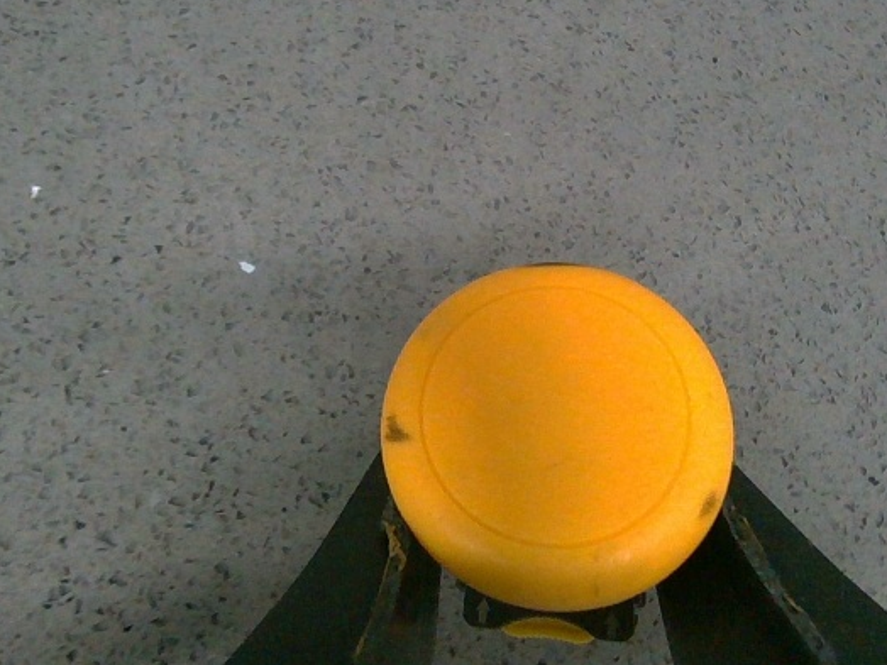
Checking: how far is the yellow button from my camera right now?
It's 0.069 m away.
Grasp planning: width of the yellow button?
Maybe 0.037 m.
